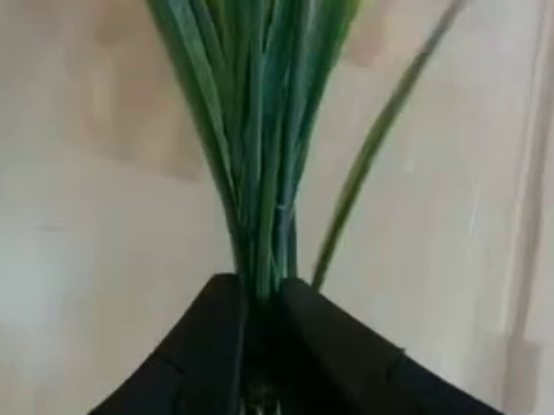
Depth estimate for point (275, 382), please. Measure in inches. 3.8 in.
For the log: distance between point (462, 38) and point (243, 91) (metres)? 0.107 m.
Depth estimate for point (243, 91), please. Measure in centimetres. 11.1 cm.
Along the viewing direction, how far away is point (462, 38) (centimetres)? 19.3 cm.
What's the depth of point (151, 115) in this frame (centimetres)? 16.3 cm.
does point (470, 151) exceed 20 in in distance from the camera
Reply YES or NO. NO.
